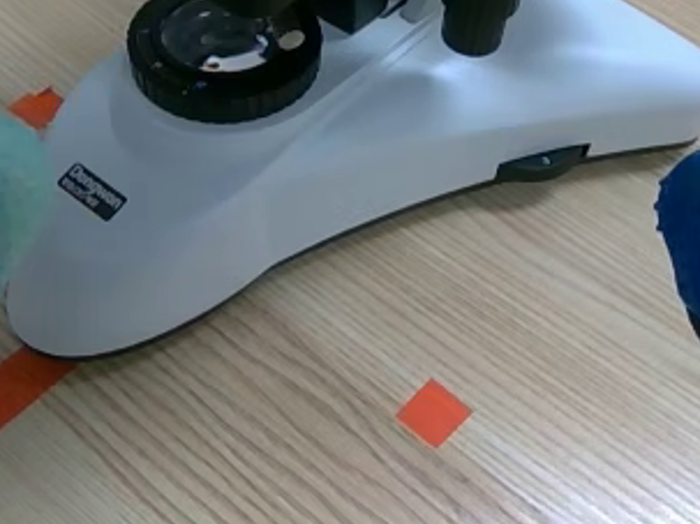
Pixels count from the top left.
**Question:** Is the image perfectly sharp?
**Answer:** No, it looks a little soft and blurry, though the main shapes are clear.

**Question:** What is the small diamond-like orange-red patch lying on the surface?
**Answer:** It looks like a small piece of coloured tape stuck to the table.

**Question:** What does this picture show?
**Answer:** It shows the pale base of a microscope on a wood-grain table with pieces of orange-red tape, and parts of a teal object and a blue object at the edges.

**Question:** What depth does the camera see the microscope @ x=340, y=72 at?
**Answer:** 0.317 metres.

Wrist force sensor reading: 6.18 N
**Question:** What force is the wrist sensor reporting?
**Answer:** The wrist sensor is reporting 6.18 N.

